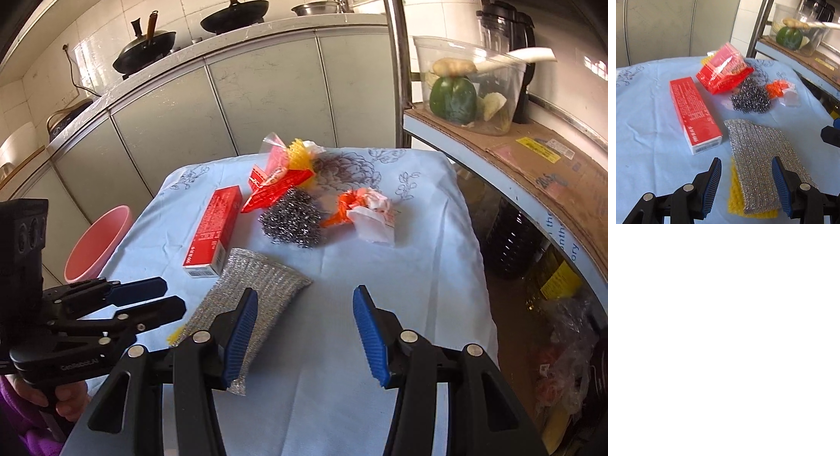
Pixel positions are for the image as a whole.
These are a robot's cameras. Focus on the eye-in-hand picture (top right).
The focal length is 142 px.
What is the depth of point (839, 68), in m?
0.524
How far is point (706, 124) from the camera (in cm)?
17.7
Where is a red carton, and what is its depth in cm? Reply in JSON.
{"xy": [693, 112], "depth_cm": 18.4}
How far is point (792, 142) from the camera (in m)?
0.224
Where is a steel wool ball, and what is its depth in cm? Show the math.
Position in the image: (750, 96)
Edge pixels: (742, 112), (762, 87)
Size in the image = sqrt((762 - 742)^2 + (112 - 87)^2) = 32 px
Real size ≈ 5.5 cm
Distance from the camera = focal length * real size / size in the image = 142 * 5.5 / 32 = 24.4 cm
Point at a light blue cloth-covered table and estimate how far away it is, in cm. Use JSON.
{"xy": [634, 152], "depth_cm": 14.3}
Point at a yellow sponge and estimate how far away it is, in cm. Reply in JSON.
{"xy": [735, 199], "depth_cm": 13.8}
